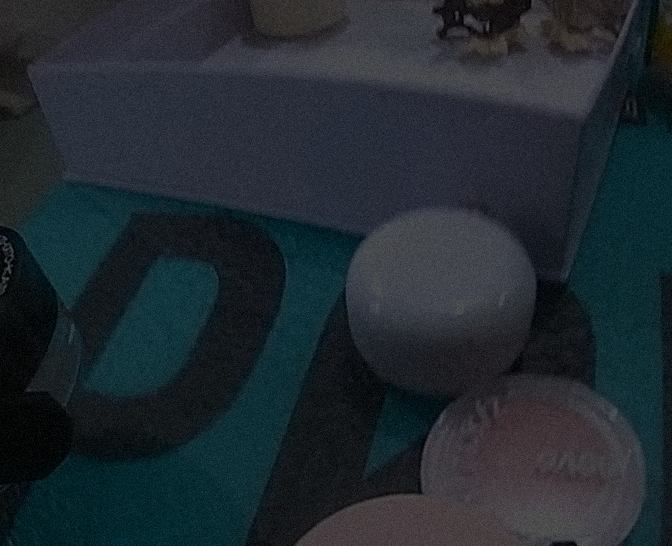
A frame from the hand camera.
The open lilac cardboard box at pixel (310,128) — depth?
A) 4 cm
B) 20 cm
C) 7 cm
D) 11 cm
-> B
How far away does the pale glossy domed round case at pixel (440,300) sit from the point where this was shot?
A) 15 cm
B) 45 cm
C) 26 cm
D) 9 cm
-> A
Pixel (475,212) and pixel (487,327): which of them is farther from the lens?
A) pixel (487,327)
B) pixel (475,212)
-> B
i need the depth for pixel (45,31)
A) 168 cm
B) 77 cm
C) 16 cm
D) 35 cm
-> D
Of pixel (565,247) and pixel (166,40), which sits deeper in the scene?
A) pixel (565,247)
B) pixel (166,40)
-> B
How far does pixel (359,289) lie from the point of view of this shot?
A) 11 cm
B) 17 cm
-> B
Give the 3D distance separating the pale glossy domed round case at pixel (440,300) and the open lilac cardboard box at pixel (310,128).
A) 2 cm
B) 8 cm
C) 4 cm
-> B
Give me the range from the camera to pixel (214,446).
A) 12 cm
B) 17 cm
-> B
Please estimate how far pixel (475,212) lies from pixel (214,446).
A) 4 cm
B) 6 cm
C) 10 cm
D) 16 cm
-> C
